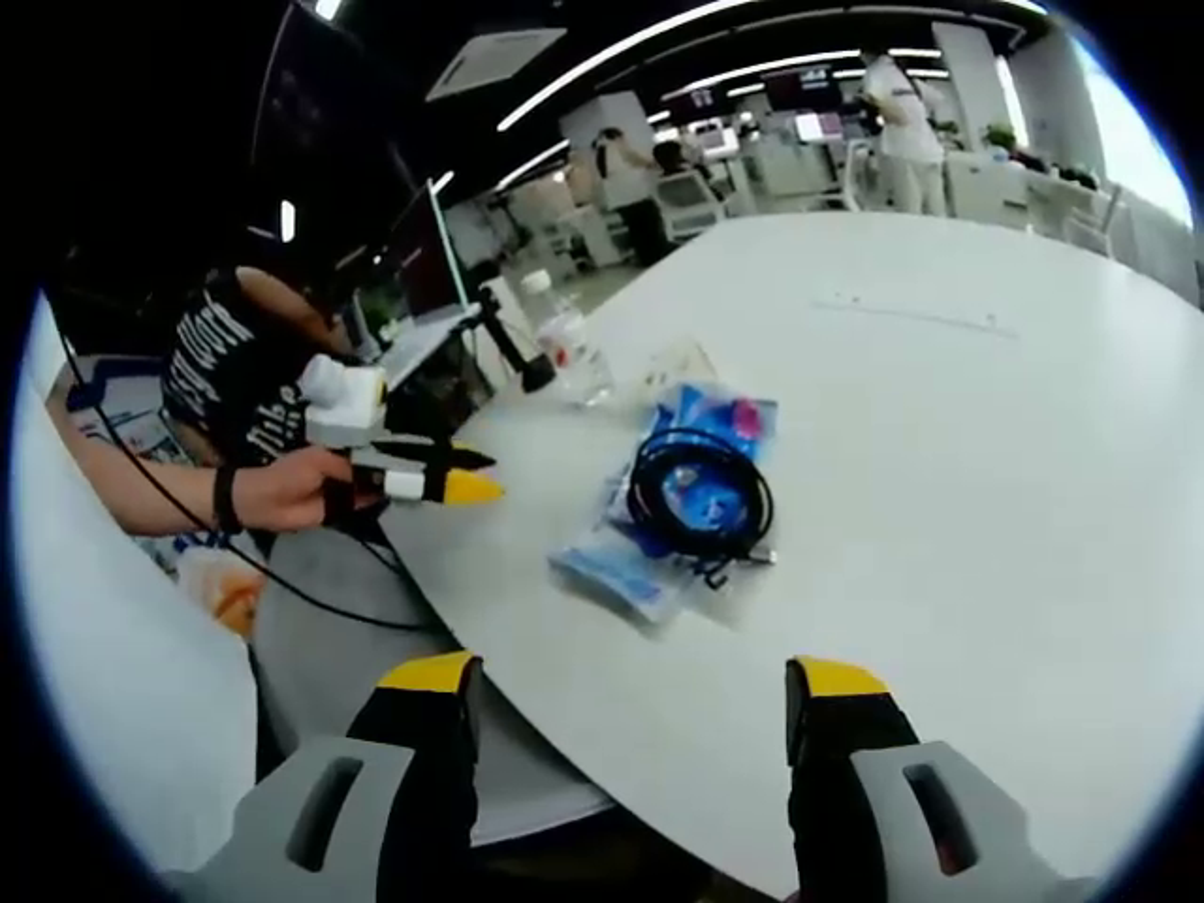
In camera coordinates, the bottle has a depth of 43 cm.
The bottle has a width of 6 cm.
